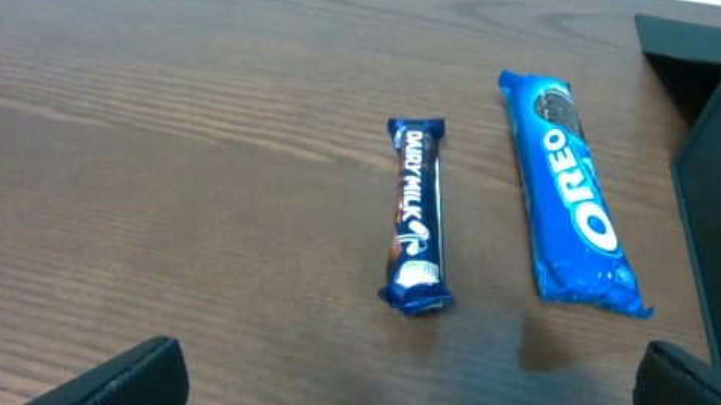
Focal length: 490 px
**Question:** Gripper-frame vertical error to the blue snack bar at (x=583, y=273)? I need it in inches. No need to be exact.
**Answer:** Down: 3 in.

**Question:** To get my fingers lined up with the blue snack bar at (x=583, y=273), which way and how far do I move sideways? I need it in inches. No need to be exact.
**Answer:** Right: 3 in.

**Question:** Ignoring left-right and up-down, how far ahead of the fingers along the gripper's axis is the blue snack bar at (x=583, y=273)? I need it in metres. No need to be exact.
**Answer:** 0.13 m.

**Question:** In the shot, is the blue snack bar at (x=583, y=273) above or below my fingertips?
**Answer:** Above.

